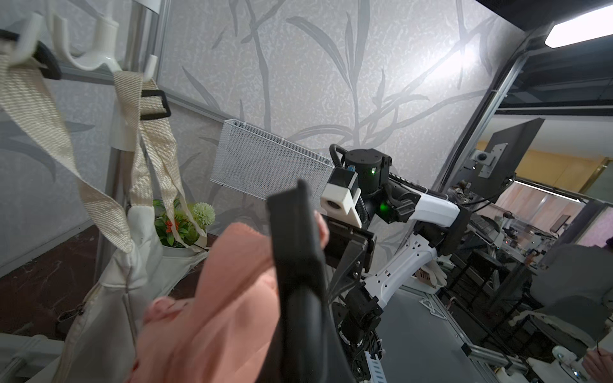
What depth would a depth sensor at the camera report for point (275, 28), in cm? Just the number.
64.3
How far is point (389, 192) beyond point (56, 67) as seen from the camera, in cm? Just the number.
24.0
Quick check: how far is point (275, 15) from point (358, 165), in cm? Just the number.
57.1
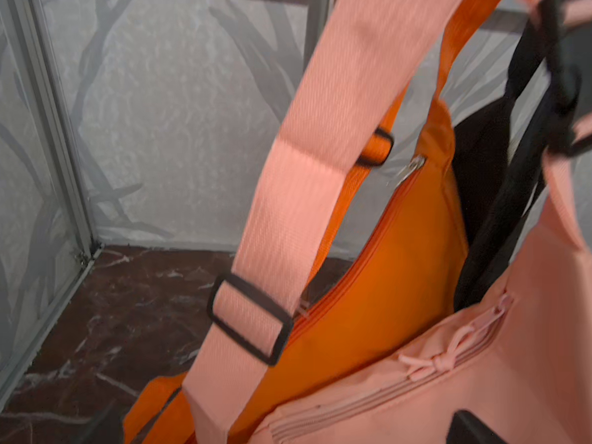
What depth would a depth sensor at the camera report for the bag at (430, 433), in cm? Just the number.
22.3
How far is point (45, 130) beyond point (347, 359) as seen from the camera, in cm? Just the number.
19.8
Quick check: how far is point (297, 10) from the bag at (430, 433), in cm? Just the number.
46.0
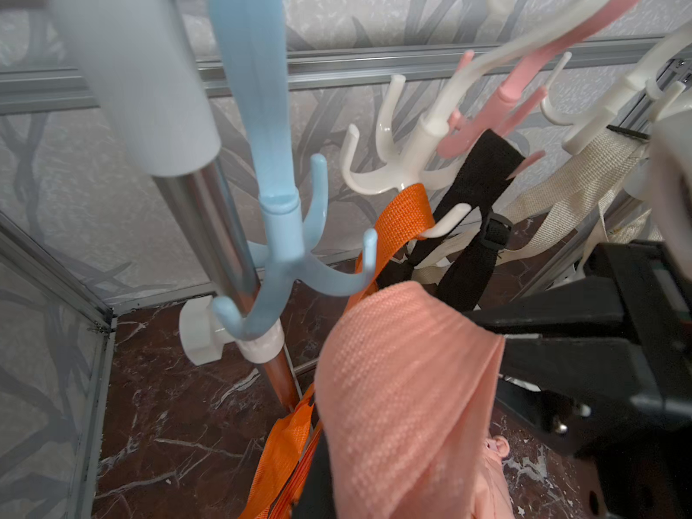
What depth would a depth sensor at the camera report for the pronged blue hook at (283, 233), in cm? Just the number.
11.2
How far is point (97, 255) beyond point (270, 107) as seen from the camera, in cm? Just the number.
41.5
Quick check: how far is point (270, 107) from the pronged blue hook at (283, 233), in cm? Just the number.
4.5
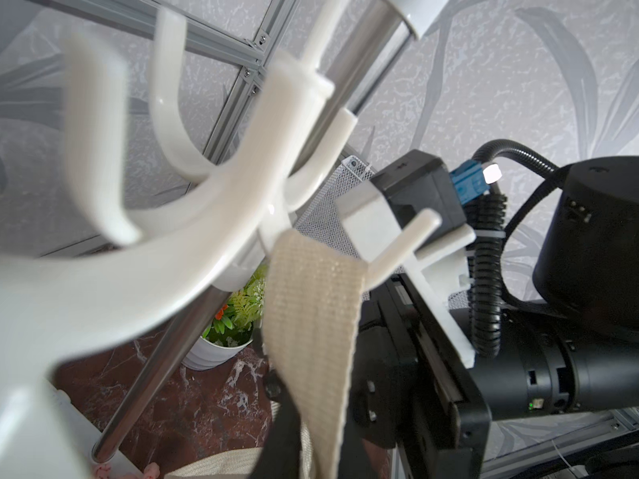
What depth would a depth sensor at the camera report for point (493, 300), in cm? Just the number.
12.0
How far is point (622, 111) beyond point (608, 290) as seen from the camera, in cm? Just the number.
30.9
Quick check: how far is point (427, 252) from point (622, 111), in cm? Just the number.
55.8
